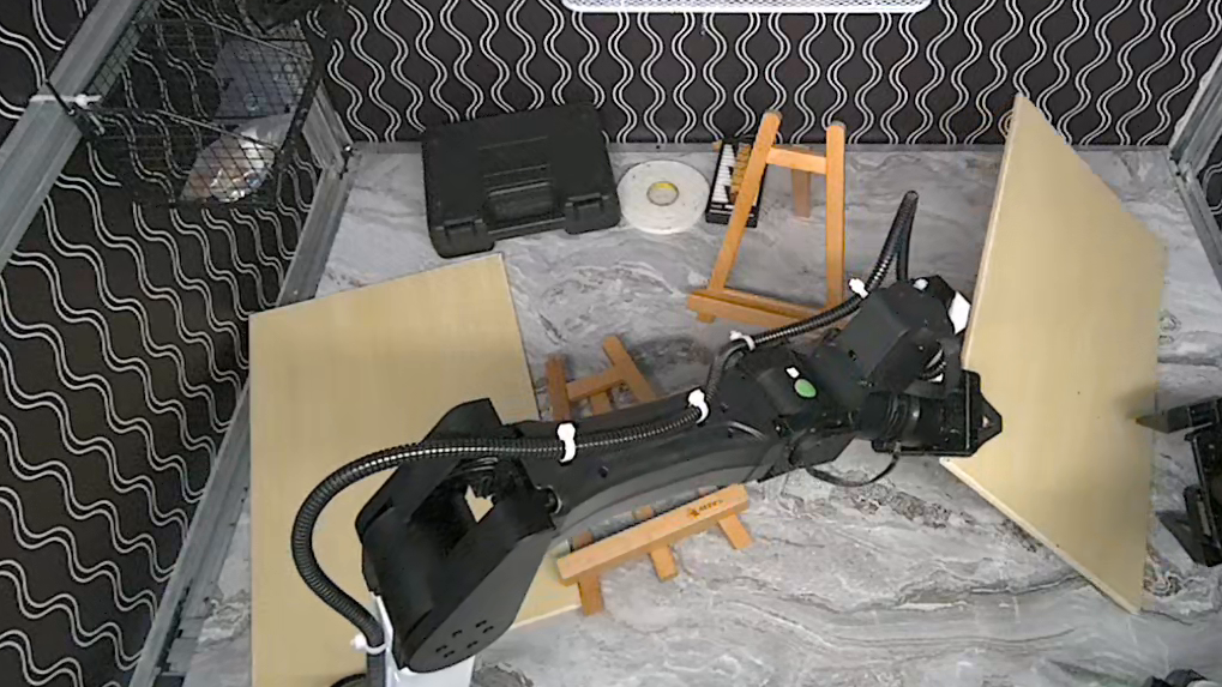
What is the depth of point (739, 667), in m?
0.820
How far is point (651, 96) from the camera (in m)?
1.210
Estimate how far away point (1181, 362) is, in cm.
102.4
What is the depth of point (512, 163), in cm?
116.5
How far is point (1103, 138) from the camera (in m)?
1.262
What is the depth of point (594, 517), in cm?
51.4
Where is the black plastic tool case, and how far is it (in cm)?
(487, 180), 113.3 cm
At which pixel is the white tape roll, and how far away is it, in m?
(656, 196), 1.173 m
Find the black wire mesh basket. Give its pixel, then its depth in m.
(205, 70), 0.958 m
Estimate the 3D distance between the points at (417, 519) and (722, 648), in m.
0.435
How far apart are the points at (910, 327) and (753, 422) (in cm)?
12.8
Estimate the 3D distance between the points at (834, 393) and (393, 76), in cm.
82.0
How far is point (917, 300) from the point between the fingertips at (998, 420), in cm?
20.7
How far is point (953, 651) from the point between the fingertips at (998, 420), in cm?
23.0
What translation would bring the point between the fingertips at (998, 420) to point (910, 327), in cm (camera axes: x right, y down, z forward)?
-11.5, -9.7, -17.4
